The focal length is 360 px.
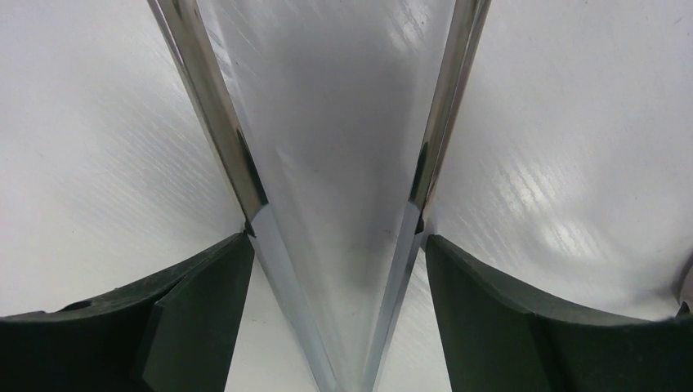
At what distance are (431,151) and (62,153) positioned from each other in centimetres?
14.1

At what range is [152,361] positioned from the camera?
7.5 centimetres

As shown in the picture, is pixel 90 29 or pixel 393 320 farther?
pixel 393 320

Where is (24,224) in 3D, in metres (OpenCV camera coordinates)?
(-0.140, 0.011, 0.150)

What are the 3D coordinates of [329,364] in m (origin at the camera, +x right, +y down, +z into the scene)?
(-0.012, 0.090, 0.194)

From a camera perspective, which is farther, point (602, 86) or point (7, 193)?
point (7, 193)

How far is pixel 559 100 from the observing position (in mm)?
124

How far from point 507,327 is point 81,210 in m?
0.164

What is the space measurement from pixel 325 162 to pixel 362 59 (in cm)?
4.0

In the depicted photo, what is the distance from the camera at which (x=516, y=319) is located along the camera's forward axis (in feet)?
0.223

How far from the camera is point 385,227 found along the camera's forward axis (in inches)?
5.90

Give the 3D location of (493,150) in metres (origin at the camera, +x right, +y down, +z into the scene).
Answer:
(0.053, -0.019, 0.133)

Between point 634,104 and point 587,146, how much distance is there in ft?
0.065

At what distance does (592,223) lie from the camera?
148 millimetres

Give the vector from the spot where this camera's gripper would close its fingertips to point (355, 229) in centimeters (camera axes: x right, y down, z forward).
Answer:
(0.6, -0.4, 0.1)

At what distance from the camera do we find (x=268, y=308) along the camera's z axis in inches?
6.81

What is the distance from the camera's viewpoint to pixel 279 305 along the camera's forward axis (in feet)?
0.565

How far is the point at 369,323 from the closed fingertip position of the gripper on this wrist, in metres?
0.056

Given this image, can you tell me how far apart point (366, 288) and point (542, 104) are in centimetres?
10.5

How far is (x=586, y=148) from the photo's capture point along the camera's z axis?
0.132 meters

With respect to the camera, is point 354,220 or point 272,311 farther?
point 272,311

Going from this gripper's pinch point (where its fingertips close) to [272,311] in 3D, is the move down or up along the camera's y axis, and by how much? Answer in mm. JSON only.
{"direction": "down", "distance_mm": 38}

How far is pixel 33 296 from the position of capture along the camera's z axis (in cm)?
17.0

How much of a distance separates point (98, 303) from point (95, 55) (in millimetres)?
88

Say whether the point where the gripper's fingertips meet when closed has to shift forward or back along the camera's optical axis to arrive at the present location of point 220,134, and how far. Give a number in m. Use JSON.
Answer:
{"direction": "back", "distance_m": 0.018}
